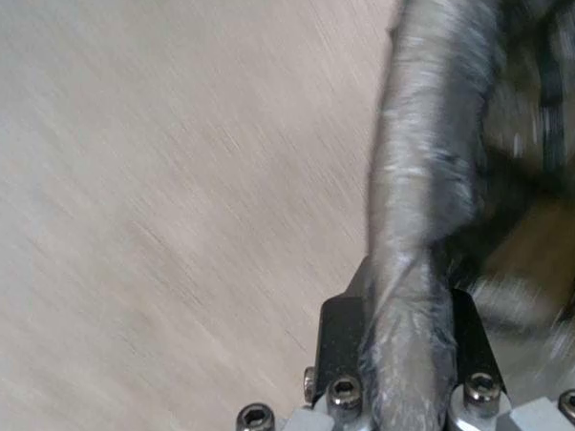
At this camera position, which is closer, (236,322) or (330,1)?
(236,322)

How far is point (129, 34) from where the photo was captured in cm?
48.2

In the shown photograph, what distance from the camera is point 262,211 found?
39.5 centimetres

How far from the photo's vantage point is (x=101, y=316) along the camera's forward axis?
14.20 inches

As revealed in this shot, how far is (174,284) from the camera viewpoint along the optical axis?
370mm

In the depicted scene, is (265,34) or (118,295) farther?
(265,34)

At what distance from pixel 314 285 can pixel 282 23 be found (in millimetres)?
227

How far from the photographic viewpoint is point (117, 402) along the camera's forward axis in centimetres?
33.3

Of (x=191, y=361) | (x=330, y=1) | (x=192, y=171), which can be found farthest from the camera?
(x=330, y=1)

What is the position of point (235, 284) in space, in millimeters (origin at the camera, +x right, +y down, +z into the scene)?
(-39, 41, 368)

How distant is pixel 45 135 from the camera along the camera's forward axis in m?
0.433

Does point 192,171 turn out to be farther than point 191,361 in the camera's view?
Yes

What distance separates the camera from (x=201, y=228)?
1.278ft

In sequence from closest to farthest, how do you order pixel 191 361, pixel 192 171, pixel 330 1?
pixel 191 361
pixel 192 171
pixel 330 1

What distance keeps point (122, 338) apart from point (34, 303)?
0.071 meters

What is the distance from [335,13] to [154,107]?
0.197 metres

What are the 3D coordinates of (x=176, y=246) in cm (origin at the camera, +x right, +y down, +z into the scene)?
(-8.6, 1.9, 38.3)

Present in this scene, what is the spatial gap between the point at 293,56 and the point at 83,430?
30.3cm

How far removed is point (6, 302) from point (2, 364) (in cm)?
3.7

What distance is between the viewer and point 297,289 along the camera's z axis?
0.363 metres

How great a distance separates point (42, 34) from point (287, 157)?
258mm

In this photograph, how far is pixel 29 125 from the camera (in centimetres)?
43.8

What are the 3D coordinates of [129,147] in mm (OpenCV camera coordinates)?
(-134, -43, 426)
